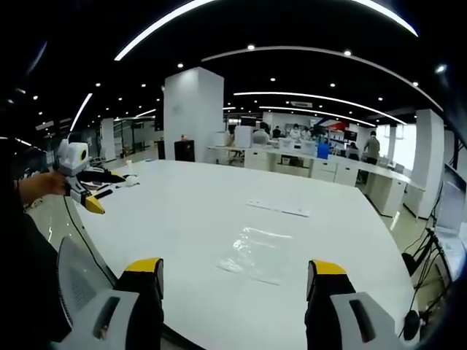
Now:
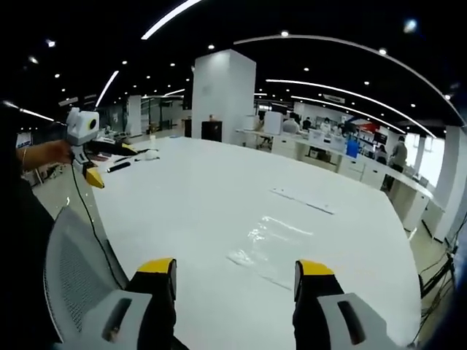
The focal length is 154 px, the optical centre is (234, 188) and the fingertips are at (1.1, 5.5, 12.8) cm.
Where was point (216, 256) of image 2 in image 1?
[206, 266]
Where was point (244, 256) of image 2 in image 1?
[232, 264]
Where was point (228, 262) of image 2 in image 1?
[218, 270]
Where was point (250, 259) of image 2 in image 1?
[238, 266]
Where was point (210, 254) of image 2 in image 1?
[202, 265]
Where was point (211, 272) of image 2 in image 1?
[206, 280]
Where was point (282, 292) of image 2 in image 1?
[273, 289]
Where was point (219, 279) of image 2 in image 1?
[214, 286]
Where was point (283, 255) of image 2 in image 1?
[268, 259]
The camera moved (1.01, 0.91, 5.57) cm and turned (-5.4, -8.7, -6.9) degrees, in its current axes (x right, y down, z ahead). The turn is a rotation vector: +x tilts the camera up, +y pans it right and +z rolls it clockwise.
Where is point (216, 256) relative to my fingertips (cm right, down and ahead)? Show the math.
Same point in image 1: (206, 266)
Lens distortion: too large to triangulate
Depth ~ 32.8 cm
Right of the camera ~ -4.1 cm
Down from the camera ~ 15.6 cm
From the fingertips = (right, down, depth) - fingertips = (-4.1, 15.6, 32.8) - (1.1, 5.5, 12.8) = (-5.2, 10.1, 20.0) cm
Would the fingertips close on that exact spot? no
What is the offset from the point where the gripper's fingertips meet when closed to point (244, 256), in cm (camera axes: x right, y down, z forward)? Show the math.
Same point in image 1: (232, 264)
Lens distortion: small
Without the rotation = (232, 264) rotated by (5.4, 8.7, 6.9) degrees = (247, 248)
Shift in y = 248 - 256 = -8 px, too small to triangulate
Depth ~ 33.2 cm
Right of the camera ~ 2.4 cm
Down from the camera ~ 15.9 cm
From the fingertips = (right, down, depth) - fingertips = (2.4, 15.9, 33.2) - (1.1, 5.5, 12.8) = (1.3, 10.4, 20.4) cm
Would the fingertips close on that exact spot? no
